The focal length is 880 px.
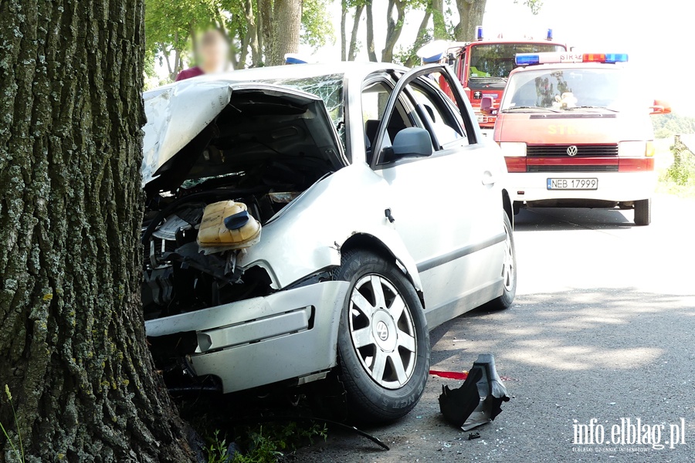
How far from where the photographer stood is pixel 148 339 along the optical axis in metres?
3.55

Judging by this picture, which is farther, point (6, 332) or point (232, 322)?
point (232, 322)

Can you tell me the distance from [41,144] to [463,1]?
73.9 feet

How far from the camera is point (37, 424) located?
2713mm

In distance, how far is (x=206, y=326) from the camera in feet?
11.4

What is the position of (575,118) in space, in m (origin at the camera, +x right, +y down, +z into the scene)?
(2.81, -1.39, 10.84)

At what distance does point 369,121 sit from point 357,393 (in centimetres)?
187

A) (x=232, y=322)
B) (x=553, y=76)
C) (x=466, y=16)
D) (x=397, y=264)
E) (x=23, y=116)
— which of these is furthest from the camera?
(x=466, y=16)

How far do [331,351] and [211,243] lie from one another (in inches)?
26.1

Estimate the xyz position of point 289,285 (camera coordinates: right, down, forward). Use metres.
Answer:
(-0.24, 0.22, 3.60)

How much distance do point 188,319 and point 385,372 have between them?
100 cm

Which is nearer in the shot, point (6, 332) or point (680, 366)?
point (6, 332)

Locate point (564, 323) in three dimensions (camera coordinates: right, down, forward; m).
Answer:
(1.47, 0.63, 5.96)

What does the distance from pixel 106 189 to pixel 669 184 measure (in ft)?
53.1

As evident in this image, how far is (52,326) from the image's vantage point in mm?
2707

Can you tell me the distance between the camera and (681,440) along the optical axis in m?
3.74

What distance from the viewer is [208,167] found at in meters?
4.91

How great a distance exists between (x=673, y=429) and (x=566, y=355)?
1.31 metres

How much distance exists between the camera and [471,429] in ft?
13.0

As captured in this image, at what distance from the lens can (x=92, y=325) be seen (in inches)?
111

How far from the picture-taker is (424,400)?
4422 millimetres

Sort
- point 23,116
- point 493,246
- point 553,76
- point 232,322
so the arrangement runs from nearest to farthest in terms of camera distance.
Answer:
1. point 23,116
2. point 232,322
3. point 493,246
4. point 553,76

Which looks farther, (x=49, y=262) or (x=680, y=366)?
(x=680, y=366)
